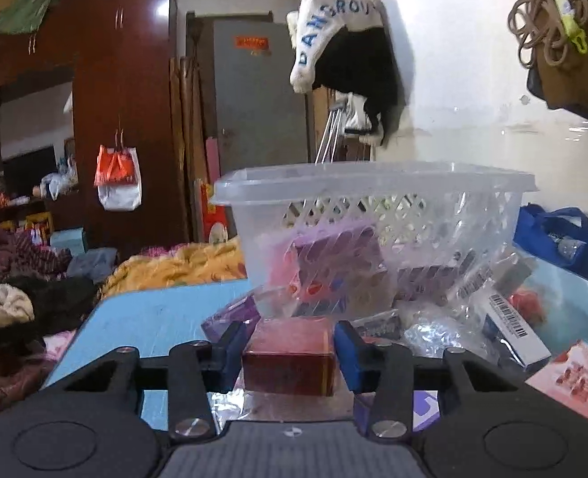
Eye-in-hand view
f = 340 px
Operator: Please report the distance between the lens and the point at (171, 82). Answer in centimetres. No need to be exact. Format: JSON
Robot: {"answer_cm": 215}
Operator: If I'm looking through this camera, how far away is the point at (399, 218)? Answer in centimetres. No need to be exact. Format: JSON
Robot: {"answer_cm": 24}
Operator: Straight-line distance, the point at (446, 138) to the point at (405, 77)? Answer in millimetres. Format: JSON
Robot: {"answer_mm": 382}
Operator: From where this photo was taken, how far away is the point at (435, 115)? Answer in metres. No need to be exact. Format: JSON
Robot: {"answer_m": 1.13}
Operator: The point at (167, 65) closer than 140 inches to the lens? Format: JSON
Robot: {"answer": true}
